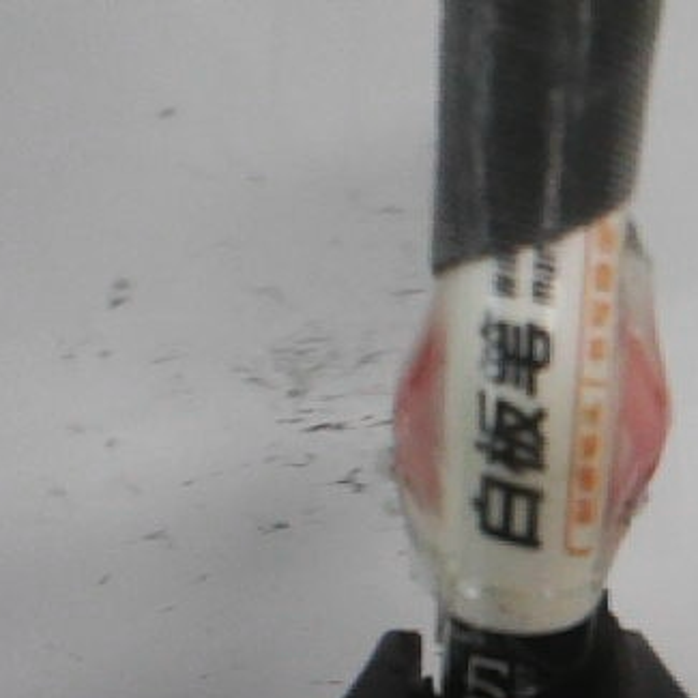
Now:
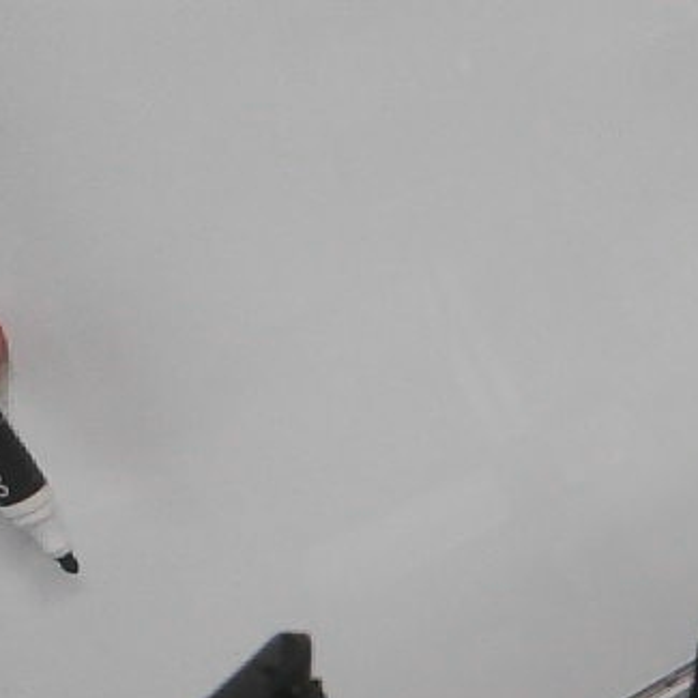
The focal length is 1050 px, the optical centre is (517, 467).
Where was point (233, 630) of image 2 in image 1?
out of view
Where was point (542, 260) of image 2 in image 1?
out of view
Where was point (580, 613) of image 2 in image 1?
out of view
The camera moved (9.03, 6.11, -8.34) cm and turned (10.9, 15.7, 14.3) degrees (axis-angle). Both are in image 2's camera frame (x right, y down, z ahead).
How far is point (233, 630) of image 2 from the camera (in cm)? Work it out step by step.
Same point in image 1: out of view, so can't triangulate
Depth by eye ≈ 37.2 cm
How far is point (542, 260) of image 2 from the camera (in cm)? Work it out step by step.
Same point in image 1: out of view, so can't triangulate
Depth by eye ≈ 36.2 cm
